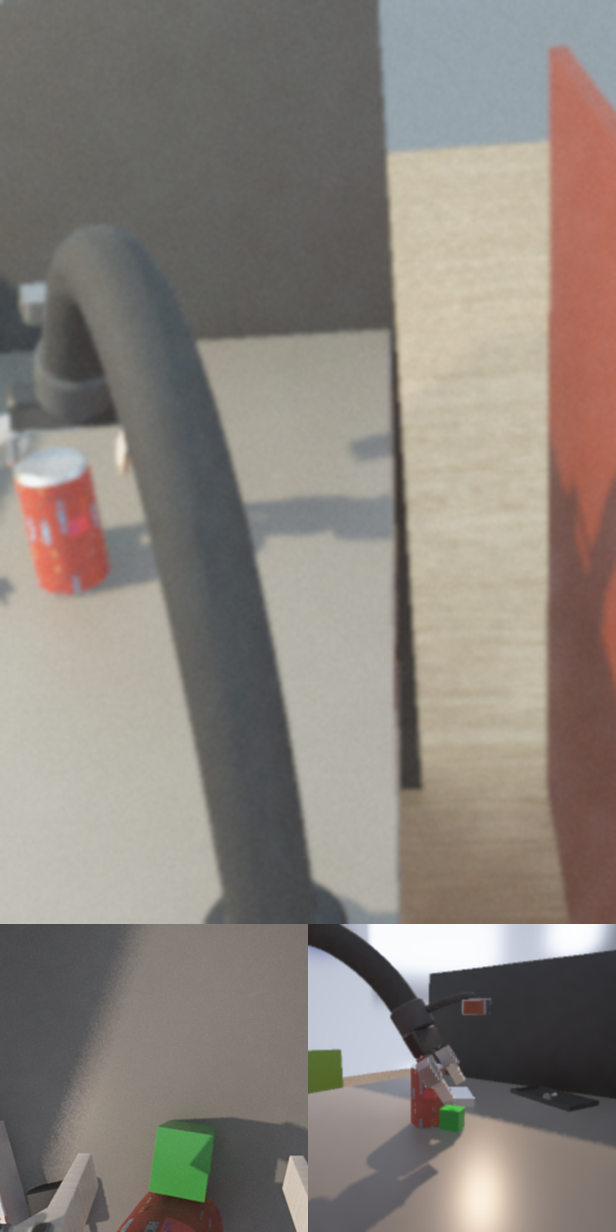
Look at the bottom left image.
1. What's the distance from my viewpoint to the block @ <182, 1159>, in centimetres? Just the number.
17.4
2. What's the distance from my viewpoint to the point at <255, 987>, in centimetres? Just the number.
20.7
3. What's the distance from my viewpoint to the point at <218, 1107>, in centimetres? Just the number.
21.0
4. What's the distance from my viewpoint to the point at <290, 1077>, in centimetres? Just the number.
19.8
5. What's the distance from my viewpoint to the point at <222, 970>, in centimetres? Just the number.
21.3
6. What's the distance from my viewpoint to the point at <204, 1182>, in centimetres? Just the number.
17.0
